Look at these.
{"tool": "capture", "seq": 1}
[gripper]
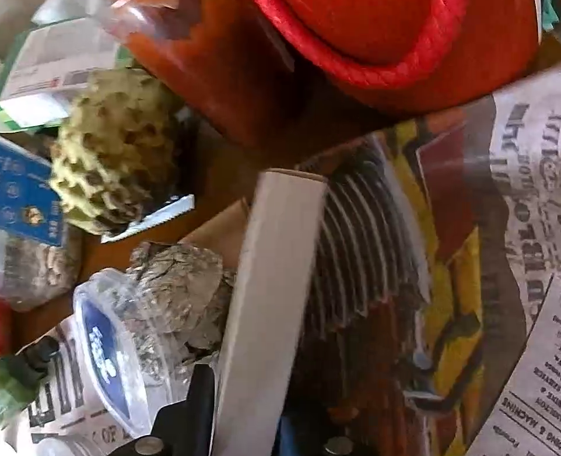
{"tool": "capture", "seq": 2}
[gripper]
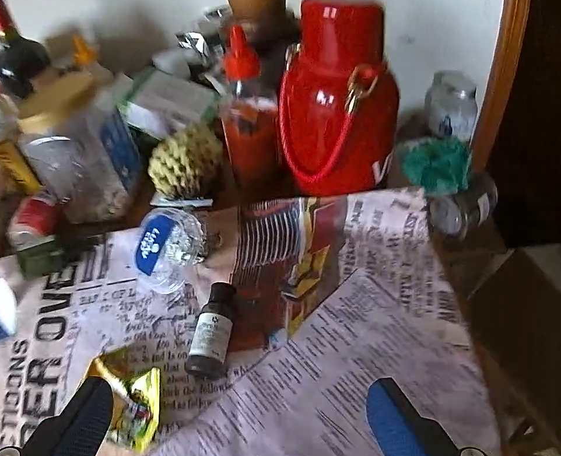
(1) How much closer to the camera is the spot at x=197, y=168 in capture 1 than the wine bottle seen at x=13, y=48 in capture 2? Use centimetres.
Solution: 12.4 cm
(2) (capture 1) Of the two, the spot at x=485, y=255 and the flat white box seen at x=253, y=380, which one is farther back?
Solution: the spot at x=485, y=255
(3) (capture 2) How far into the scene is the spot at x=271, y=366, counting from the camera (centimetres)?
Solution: 26.0 cm
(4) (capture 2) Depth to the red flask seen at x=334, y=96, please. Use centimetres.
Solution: 26.9 cm
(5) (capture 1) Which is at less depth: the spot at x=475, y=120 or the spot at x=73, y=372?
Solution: the spot at x=475, y=120
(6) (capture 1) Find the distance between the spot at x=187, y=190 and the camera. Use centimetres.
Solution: 18.0 cm
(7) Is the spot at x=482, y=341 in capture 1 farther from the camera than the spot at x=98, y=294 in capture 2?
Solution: no
